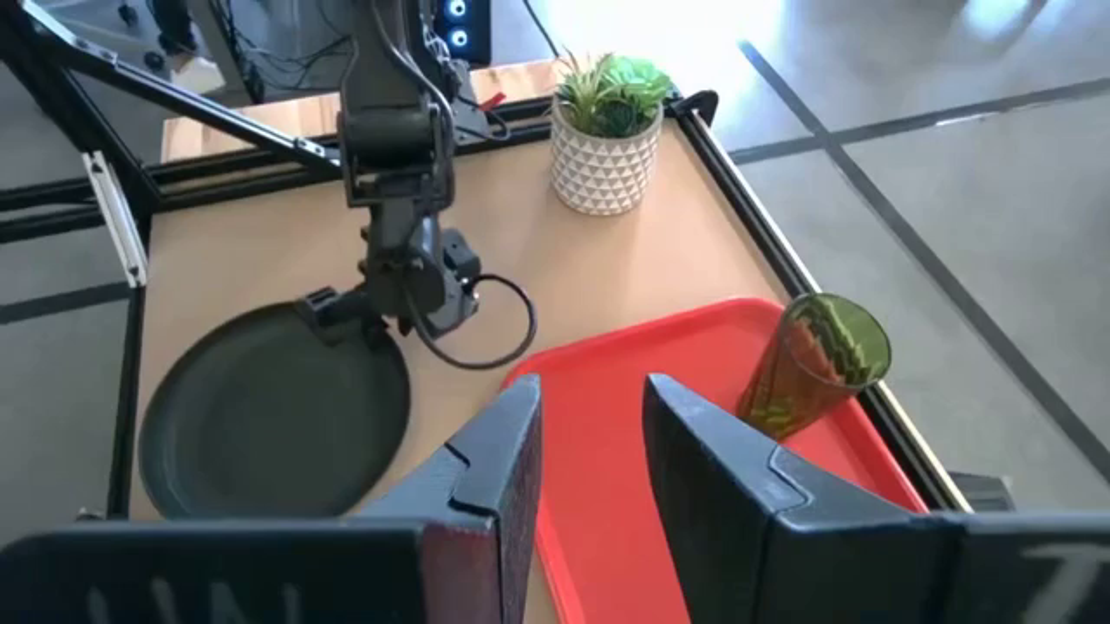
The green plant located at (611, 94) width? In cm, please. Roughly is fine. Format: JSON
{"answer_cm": 11}
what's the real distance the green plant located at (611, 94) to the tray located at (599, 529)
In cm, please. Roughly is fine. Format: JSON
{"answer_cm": 46}
